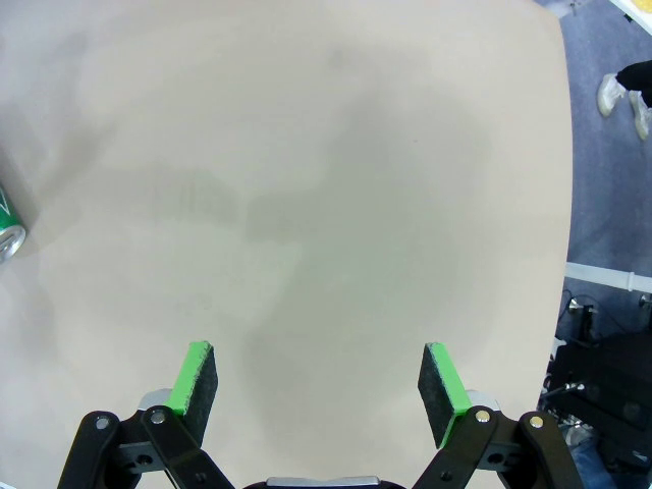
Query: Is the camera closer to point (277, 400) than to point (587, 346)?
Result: yes
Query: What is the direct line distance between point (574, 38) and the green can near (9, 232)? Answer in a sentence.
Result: A string stretched from point (574, 38) to the green can near (9, 232) would measure 205.1 cm.
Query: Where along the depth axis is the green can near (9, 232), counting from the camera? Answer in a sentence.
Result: Measured from the camera, the green can near (9, 232) is 20.8 cm away.
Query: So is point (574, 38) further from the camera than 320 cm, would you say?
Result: no
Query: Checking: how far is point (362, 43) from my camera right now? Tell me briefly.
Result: The image puts point (362, 43) at a depth of 26.9 cm.
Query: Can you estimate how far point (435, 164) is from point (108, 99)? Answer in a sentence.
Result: A straight line from point (108, 99) to point (435, 164) would be 27.0 cm long.
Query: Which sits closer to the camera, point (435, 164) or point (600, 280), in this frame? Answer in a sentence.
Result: In the comparison between point (435, 164) and point (600, 280), the closer to the camera is point (435, 164).
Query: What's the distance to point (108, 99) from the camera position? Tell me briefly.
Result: Point (108, 99) is at a depth of 24.0 cm.
